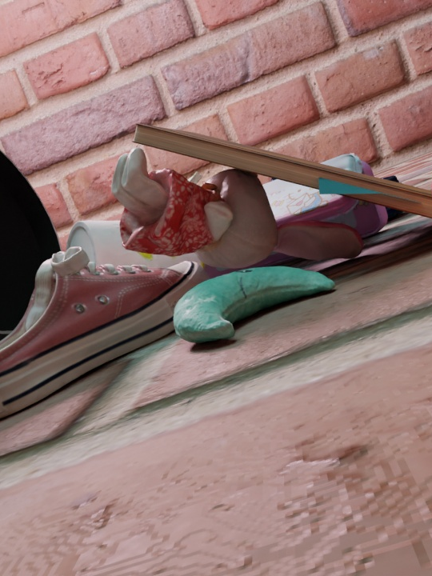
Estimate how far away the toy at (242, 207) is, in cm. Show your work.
Endpoints: (112, 193), (362, 247)
Physical size ≈ 20.1 cm
Size in pixels = √((362 − 112)² + (247 − 193)²) = 256 px
Focal length ≈ 730 px
Depth = focal length × physical size / size in pixels = 730 × 20.1 / 256 = 57.3 cm
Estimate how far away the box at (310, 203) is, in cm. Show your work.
Endpoints: (250, 266), (388, 217)
Physical size ≈ 14.3 cm
Size in pixels = √((388 − 250)² + (266 − 217)²) = 146 px
Depth = focal length × physical size / size in pixels = 730 × 14.3 / 146 = 71.5 cm
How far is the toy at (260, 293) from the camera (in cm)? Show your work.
Endpoints: (180, 338), (319, 272)
Physical size ≈ 9.9 cm
Size in pixels = √((319 − 180)² + (338 − 272)²) = 154 px
Depth = focal length × physical size / size in pixels = 730 × 9.9 / 154 = 46.9 cm
